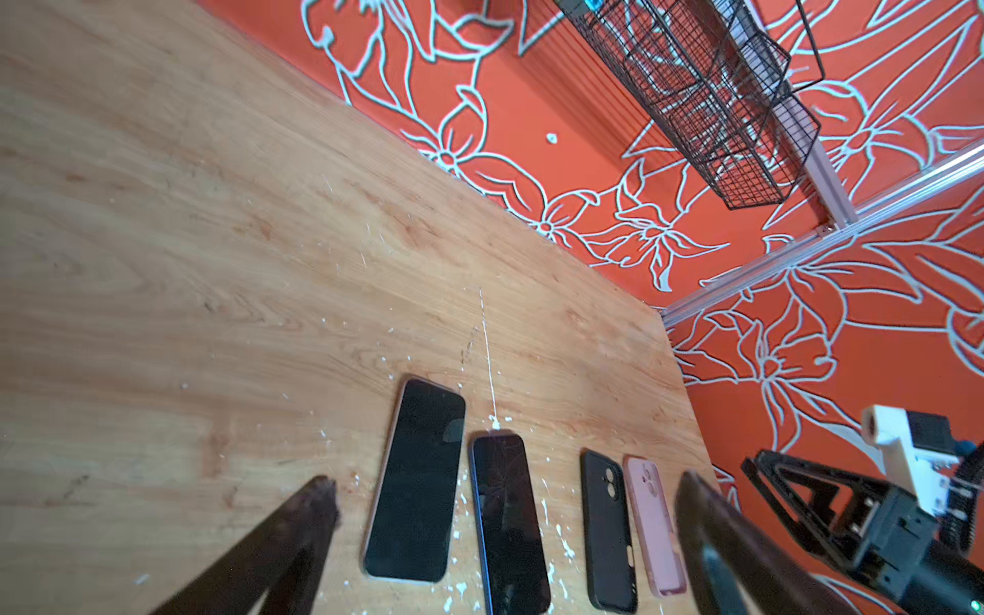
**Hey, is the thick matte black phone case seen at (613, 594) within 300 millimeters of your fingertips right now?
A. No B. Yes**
A.

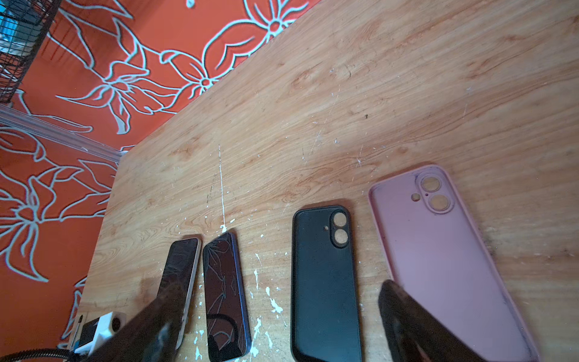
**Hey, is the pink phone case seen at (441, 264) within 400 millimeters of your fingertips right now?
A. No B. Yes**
B.

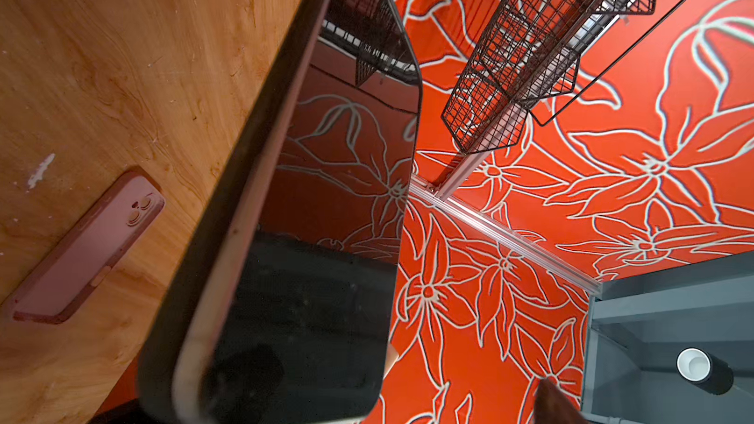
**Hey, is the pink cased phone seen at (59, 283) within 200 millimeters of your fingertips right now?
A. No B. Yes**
A.

